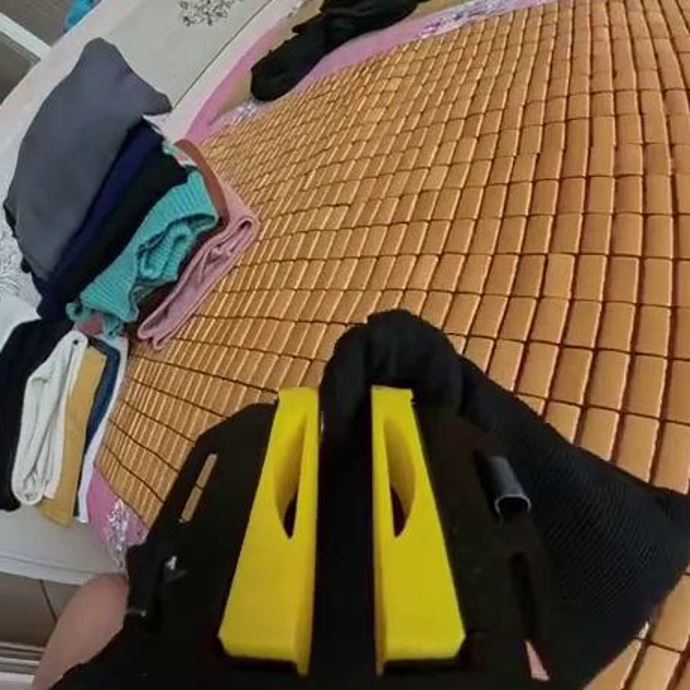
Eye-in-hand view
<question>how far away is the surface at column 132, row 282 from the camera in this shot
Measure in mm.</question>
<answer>474 millimeters</answer>
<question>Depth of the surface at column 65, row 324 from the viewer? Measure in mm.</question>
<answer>561 millimeters</answer>
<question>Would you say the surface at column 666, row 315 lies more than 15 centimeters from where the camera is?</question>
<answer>Yes</answer>
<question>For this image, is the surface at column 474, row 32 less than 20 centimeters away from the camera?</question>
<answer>No</answer>
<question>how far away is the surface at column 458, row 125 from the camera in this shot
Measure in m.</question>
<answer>0.415 meters</answer>
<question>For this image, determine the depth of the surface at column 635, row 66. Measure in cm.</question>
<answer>31.0 centimeters</answer>
